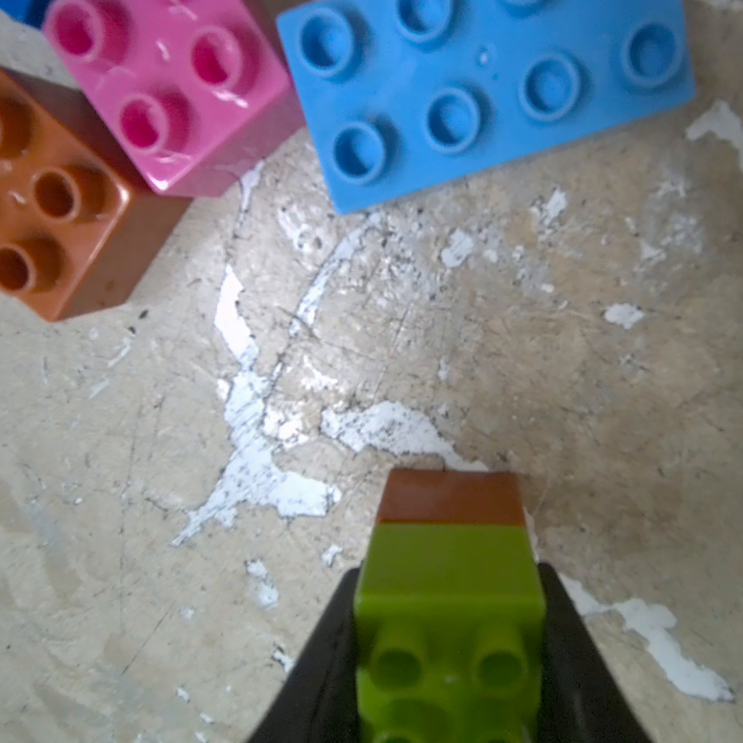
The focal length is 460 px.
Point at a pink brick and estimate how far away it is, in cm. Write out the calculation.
Pixel: (172, 58)
Endpoints: (98, 113), (255, 3)
Size in the image = sqrt((255 - 98)**2 + (113 - 3)**2) = 192 px
Physical size ~ 3.3 cm
Depth = focal length * physical size / size in the image = 460 * 3.3 / 192 = 7.9 cm
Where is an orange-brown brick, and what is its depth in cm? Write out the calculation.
Pixel: (450, 497)
Endpoints: (382, 495), (521, 499)
Size in the image = sqrt((521 - 382)**2 + (499 - 495)**2) = 139 px
Physical size ~ 3.1 cm
Depth = focal length * physical size / size in the image = 460 * 3.1 / 139 = 10.3 cm
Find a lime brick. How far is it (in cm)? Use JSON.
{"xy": [448, 616], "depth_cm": 7.7}
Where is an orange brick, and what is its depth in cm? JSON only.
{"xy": [21, 188], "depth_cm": 8.5}
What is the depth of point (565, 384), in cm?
10.7
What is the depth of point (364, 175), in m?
0.078
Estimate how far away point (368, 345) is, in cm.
10.8
